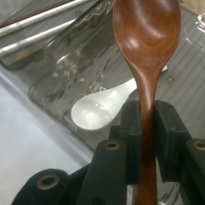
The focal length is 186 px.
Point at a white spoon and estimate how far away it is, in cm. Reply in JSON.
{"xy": [98, 108], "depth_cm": 20.9}
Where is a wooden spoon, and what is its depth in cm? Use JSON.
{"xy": [148, 51], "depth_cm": 8.8}
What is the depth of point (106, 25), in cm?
22.5
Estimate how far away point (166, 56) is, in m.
0.088
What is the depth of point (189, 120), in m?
0.223
